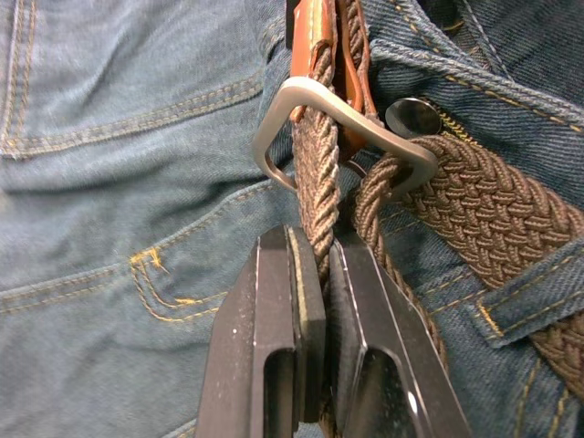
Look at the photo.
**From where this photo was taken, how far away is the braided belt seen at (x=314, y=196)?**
roughly 7.8 cm

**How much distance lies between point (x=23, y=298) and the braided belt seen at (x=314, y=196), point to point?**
roughly 15.4 cm

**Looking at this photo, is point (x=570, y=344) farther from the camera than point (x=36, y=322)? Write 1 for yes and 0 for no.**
0

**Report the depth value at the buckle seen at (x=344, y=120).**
roughly 7.9 cm

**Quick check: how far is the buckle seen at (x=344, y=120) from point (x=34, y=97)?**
roughly 18.6 cm

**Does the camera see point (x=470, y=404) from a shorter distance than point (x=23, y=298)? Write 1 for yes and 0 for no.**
1

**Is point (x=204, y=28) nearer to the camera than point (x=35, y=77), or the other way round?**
point (x=204, y=28)

